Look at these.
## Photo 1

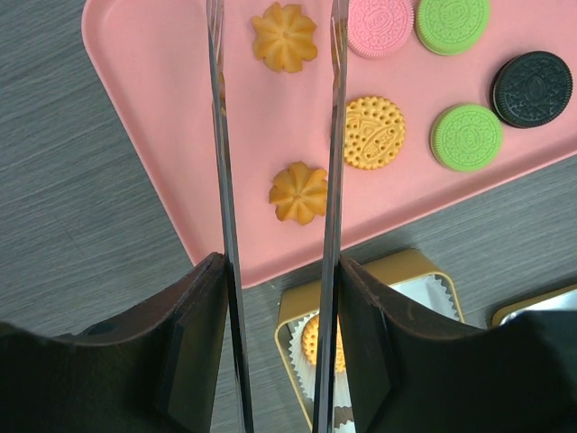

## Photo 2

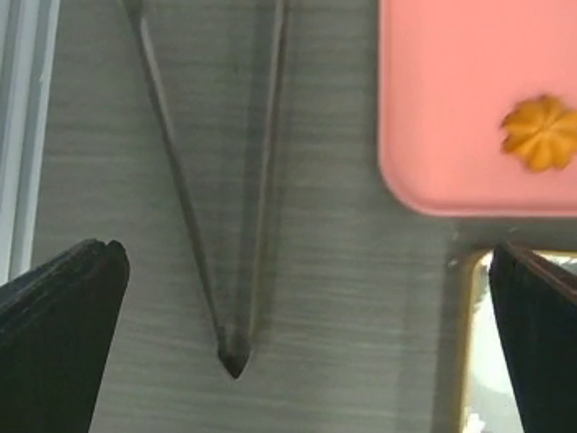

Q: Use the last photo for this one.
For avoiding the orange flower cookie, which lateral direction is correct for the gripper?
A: left
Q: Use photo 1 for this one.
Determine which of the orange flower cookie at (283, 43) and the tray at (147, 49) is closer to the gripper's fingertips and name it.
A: the orange flower cookie
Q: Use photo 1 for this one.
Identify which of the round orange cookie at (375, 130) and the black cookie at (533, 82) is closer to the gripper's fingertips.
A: the round orange cookie
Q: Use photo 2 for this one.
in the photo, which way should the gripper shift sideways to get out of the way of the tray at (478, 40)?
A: left
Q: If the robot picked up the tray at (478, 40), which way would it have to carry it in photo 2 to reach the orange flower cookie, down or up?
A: down
